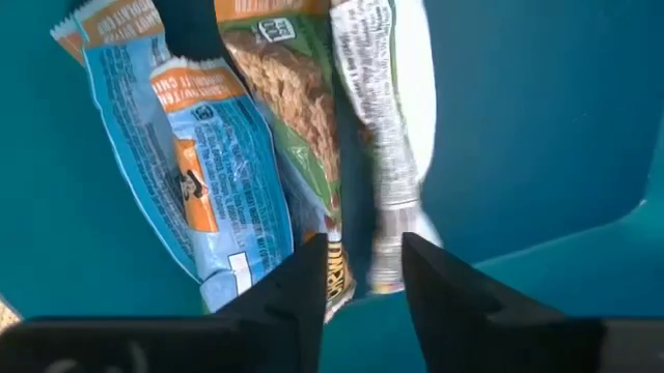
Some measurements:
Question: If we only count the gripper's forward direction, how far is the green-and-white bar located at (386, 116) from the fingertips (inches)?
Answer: 0.7 inches in the pointing direction.

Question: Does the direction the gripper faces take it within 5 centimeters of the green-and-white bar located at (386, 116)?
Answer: Yes.

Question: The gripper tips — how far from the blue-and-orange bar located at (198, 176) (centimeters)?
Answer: 5.5 centimeters.

